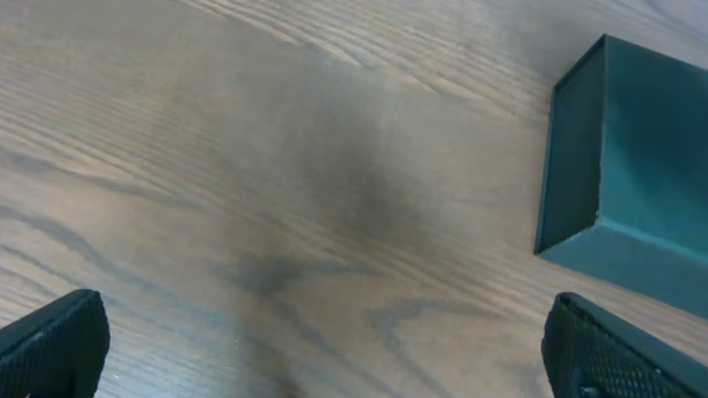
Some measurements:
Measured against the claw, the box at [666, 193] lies right.
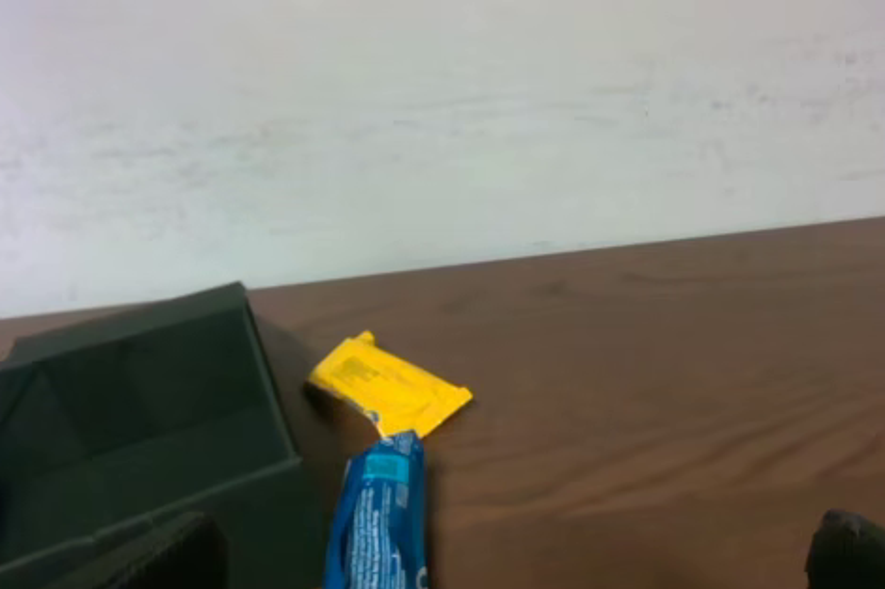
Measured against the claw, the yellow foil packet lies left.
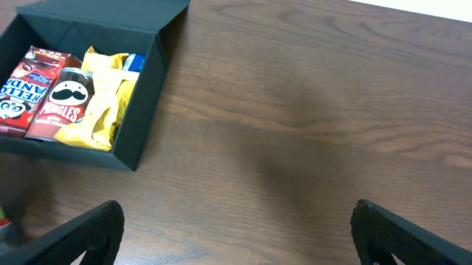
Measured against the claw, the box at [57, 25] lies left.
